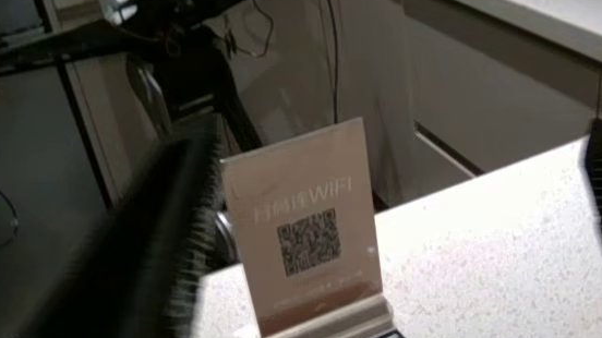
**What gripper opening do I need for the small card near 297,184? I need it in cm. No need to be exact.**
It's about 10 centimeters across.

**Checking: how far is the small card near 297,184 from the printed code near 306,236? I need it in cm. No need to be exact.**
Roughly 4 centimeters in a straight line.

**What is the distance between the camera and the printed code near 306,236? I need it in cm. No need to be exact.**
It's about 49 centimeters away.

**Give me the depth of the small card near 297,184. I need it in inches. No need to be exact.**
Its depth is about 18 inches.

